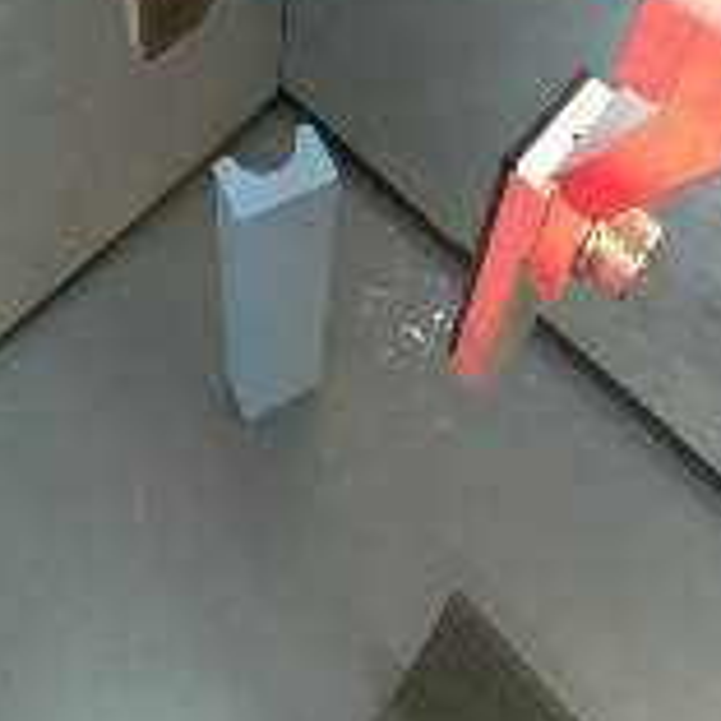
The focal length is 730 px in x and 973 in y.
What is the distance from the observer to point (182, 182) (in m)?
0.374

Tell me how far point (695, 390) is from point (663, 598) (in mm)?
67

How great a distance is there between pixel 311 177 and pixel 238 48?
162mm

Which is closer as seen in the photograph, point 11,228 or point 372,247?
point 11,228

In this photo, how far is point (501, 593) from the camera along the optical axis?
0.301 metres

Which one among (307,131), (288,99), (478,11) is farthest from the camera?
(288,99)

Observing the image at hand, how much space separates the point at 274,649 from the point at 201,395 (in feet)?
0.301

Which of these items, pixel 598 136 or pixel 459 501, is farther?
pixel 459 501

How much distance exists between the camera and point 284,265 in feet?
0.865

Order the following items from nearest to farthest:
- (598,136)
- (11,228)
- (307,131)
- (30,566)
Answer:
(598,136) → (307,131) → (30,566) → (11,228)

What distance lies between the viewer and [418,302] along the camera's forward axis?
0.357 meters

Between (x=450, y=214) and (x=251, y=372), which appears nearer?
(x=251, y=372)

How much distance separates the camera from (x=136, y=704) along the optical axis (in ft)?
0.868

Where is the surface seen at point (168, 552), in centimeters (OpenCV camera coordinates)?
(-7.8, 5.8, 29.0)

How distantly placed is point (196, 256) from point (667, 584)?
23.4 cm

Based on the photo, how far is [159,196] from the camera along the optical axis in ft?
1.181

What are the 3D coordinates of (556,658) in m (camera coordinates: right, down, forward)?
(0.074, 0.085, 0.292)

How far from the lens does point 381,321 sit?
1.148 feet

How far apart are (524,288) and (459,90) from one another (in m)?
0.246

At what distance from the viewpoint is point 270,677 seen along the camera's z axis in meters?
0.275

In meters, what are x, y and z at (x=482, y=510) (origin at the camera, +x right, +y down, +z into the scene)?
(0.050, 0.047, 0.315)

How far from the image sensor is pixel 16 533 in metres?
0.285

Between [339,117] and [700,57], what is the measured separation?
1.015 ft
